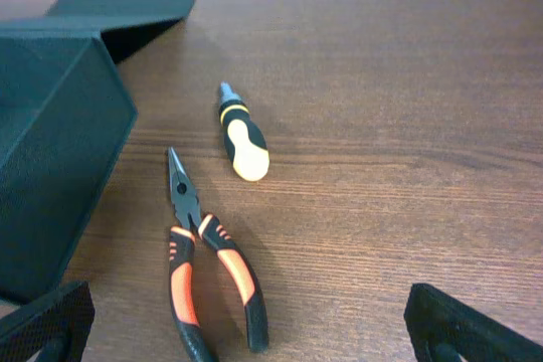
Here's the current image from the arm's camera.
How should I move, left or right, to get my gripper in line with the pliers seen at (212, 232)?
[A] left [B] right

A

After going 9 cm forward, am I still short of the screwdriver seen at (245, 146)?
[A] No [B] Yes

B

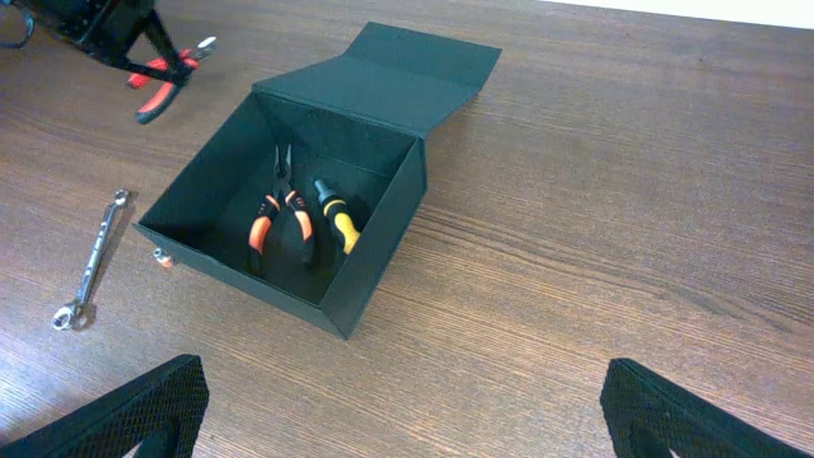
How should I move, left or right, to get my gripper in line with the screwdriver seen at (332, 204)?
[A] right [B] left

B

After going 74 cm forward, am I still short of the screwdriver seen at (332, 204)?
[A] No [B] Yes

A

